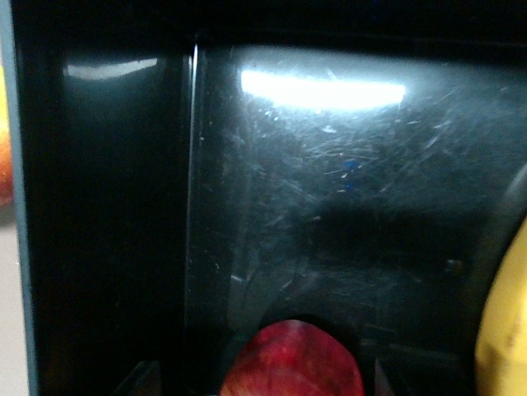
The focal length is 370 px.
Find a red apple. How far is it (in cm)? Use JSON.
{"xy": [291, 395], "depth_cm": 15.5}
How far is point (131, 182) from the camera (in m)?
0.161
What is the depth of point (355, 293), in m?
0.205
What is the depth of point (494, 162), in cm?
17.7
